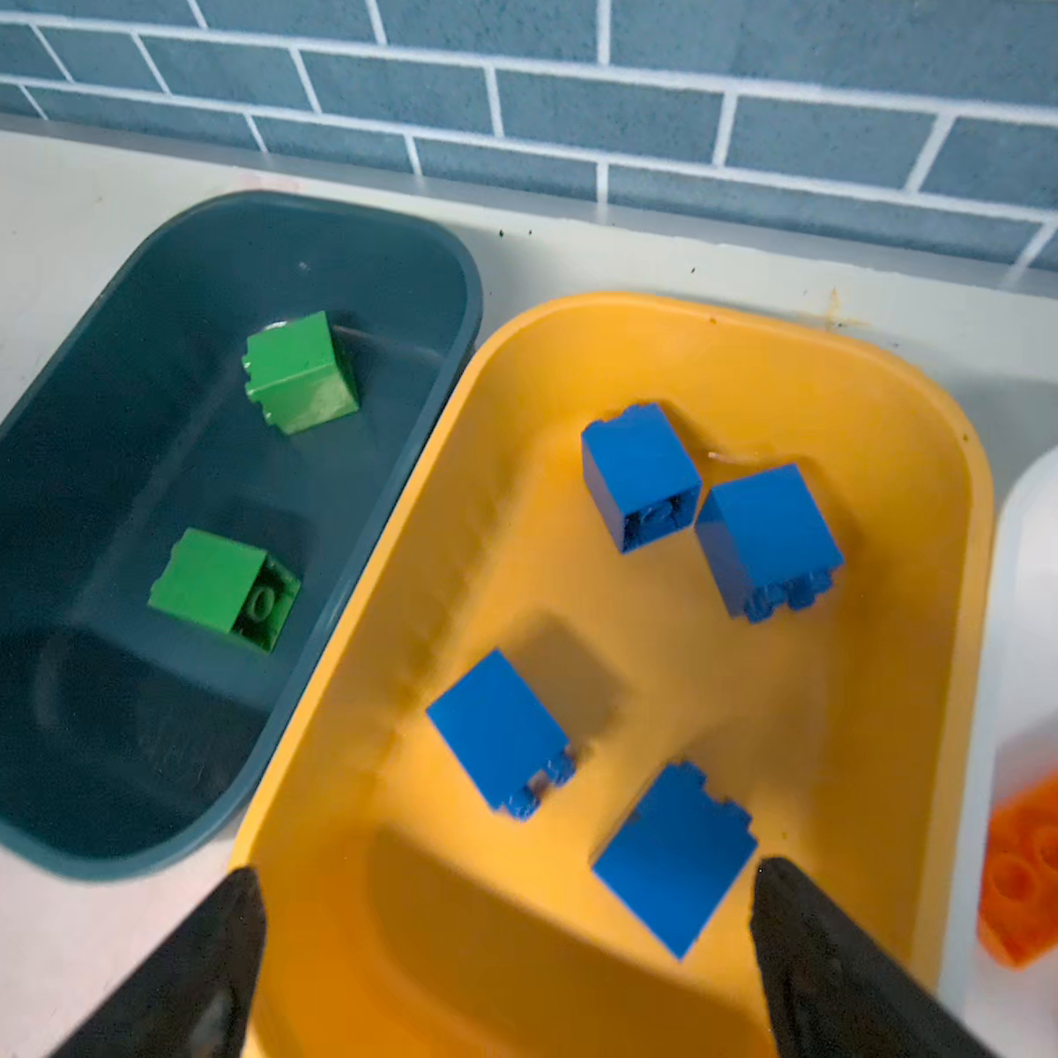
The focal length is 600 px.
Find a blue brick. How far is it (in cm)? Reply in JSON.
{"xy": [683, 846], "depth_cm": 17.3}
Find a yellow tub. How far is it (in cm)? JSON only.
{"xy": [454, 938], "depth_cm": 20.1}
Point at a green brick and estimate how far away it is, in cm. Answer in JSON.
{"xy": [301, 383], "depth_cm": 26.9}
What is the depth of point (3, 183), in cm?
42.2
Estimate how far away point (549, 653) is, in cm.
23.3
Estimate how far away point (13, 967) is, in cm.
22.1
